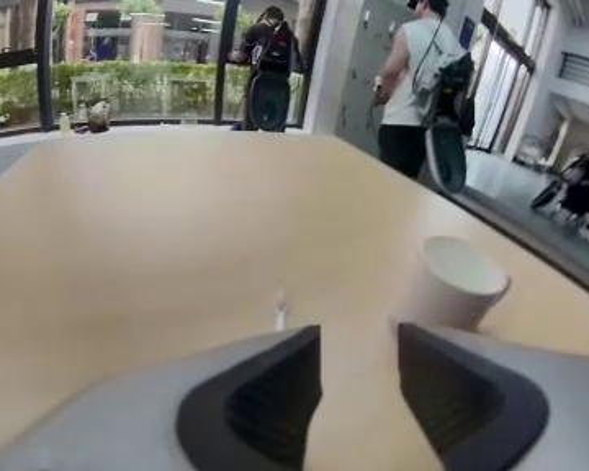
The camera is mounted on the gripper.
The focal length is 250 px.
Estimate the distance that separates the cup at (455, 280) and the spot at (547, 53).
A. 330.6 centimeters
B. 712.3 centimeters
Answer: B
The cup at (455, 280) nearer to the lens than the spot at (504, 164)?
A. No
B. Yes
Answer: B
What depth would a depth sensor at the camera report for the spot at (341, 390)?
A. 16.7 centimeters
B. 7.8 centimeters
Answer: A
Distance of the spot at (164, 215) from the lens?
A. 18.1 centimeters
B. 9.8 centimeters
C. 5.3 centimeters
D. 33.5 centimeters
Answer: D
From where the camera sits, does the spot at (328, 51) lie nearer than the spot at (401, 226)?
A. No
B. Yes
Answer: A
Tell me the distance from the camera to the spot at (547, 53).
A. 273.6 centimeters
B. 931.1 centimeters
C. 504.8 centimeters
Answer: A
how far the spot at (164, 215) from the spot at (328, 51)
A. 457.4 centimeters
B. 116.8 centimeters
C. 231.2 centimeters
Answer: C
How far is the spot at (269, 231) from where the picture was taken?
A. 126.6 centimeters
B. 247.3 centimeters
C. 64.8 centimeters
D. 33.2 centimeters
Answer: D
